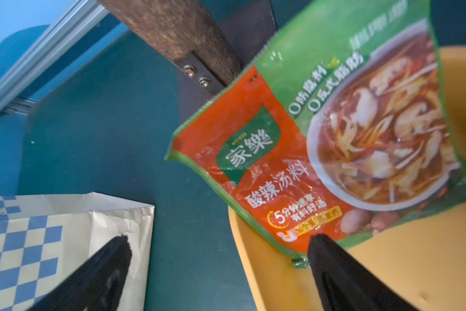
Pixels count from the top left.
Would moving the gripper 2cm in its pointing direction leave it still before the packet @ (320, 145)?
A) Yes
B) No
A
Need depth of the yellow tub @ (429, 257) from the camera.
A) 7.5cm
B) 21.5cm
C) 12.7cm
C
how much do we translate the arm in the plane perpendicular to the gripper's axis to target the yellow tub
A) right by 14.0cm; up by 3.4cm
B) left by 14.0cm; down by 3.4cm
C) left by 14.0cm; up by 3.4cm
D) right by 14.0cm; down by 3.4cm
D
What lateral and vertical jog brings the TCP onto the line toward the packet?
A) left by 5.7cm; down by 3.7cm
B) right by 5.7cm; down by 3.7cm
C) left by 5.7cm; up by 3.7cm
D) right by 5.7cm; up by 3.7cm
D
